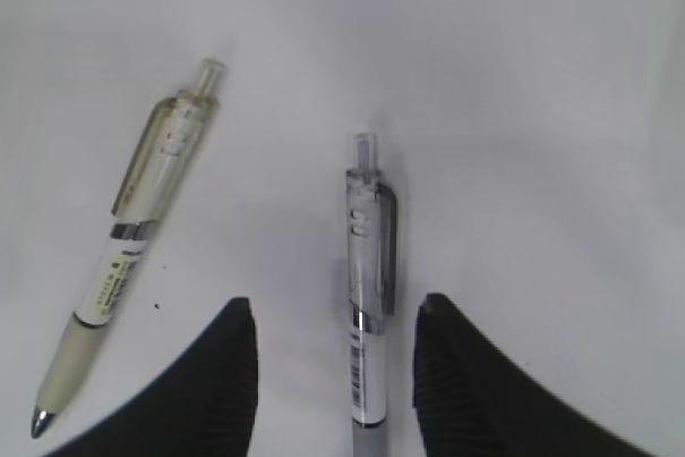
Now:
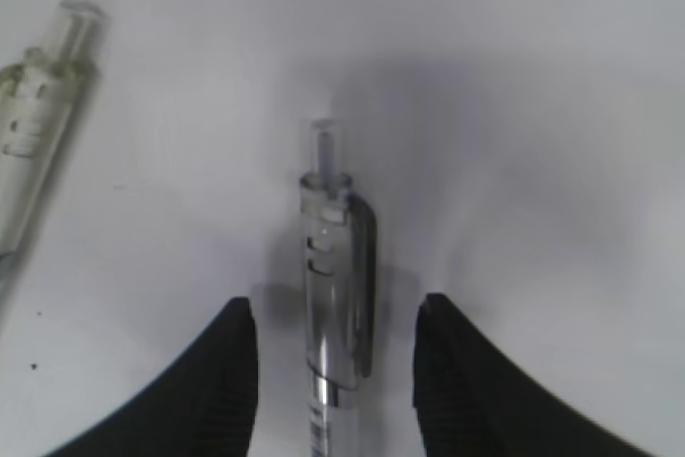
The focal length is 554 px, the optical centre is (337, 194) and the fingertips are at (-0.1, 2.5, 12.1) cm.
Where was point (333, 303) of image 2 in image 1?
[367, 256]
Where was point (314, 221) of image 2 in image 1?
[355, 199]
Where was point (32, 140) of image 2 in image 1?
[178, 144]
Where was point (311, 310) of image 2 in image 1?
[353, 262]
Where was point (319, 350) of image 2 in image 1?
[357, 290]
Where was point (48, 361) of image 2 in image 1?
[169, 301]
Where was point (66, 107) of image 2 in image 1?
[199, 124]
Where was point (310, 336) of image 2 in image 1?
[352, 281]
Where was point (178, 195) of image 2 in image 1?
[266, 186]
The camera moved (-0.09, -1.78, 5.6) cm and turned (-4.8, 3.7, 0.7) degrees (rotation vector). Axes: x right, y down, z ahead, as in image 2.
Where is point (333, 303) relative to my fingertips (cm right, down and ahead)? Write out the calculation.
In image 1: (367, 256)
Lens distortion: small
Without the rotation = (367, 256) rotated by (4.8, -3.7, -0.7) degrees = (332, 209)
Shift in y = 209 - 303 = -94 px
Pixels from centre = 209 - 194 = 15 px
Depth = (focal length * move down - pixels from centre * move ahead) / shift = (554 * (-1.78) - 15 * 5.6) / (-94) = (-986.12 - 84) / (-94) = -1070.12 / (-94) = 11.4 cm
Right of the camera = (x - centre x) * depth / focal length = (333 - 337) * 11.4 / 554 = -0.1 cm
Down from the camera = (y - centre y) * depth / focal length = (303 - 194) * 11.4 / 554 = 2.2 cm
From the fingertips = (right, down, depth) - fingertips = (-0.1, 2.2, 11.4) - (-0.1, 2.5, 12.1) = (0.0, -0.3, -0.7) cm
Would closing now pinch that exact spot? yes
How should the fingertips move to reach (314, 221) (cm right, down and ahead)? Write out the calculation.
In image 1: (355, 199)
Lens distortion: small
Without the rotation = (355, 199) rotated by (4.8, -3.7, -0.7) degrees = (319, 152)
Shift in y = 152 - 221 = -69 px
Pixels from centre = 152 - 194 = -42 px
Depth = (focal length * move down - pixels from centre * move ahead) / shift = (554 * (-1.78) - (-42) * 5.6) / (-69) = (-986.12 - (-235.2)) / (-69) = -750.92 / (-69) = 10.9 cm
Right of the camera = (x - centre x) * depth / focal length = (314 - 337) * 10.9 / 554 = -0.5 cm
Down from the camera = (y - centre y) * depth / focal length = (221 - 194) * 10.9 / 554 = 0.5 cm
From the fingertips = (right, down, depth) - fingertips = (-0.5, 0.5, 10.9) - (-0.1, 2.5, 12.1) = (-0.4, -2.0, -1.2) cm
Would closing now pinch that exact spot? no
